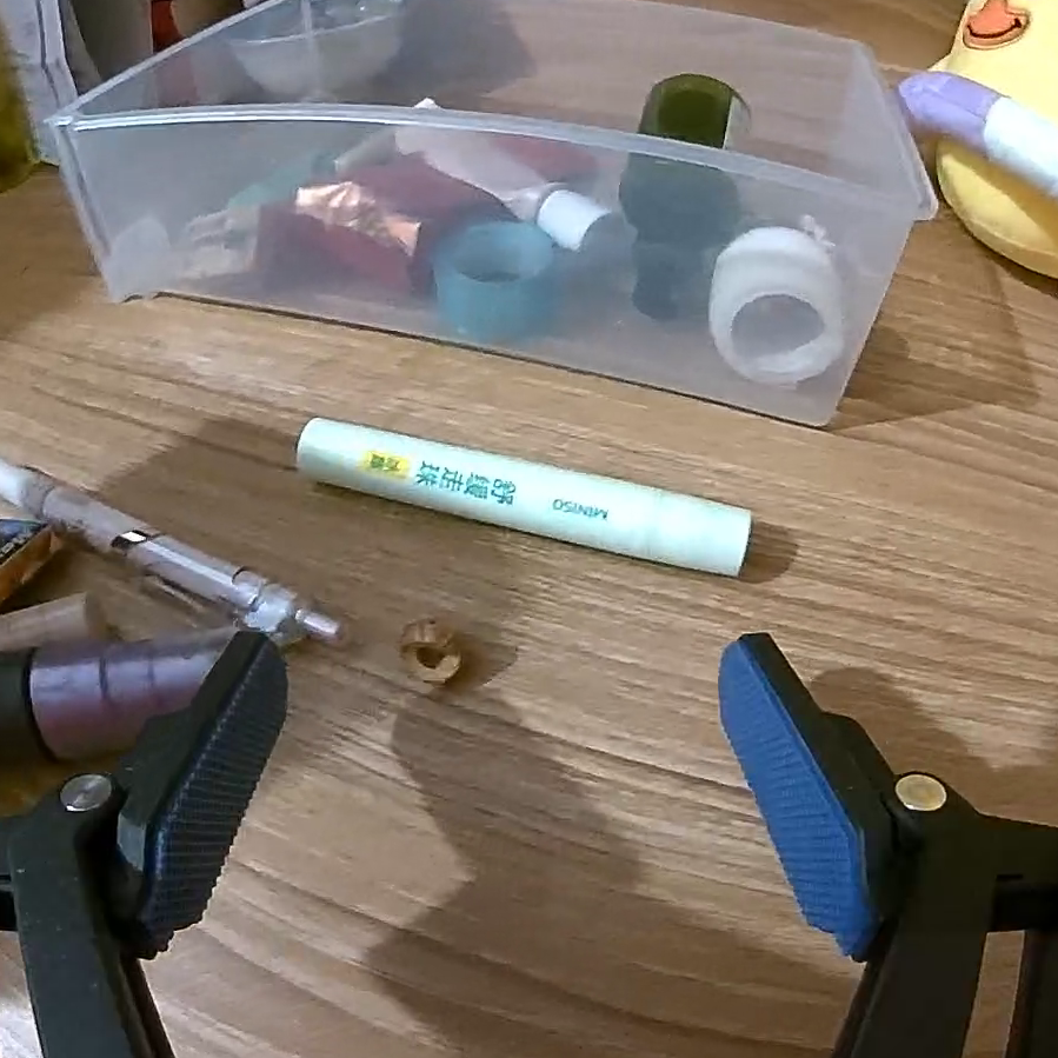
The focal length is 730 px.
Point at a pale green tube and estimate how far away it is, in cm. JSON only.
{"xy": [521, 498], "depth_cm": 15.9}
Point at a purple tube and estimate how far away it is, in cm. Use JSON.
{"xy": [64, 698], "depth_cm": 11.7}
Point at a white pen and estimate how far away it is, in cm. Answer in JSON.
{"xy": [153, 546], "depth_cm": 15.8}
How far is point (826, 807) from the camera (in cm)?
7.0
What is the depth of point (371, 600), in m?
0.158
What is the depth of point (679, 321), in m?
0.180
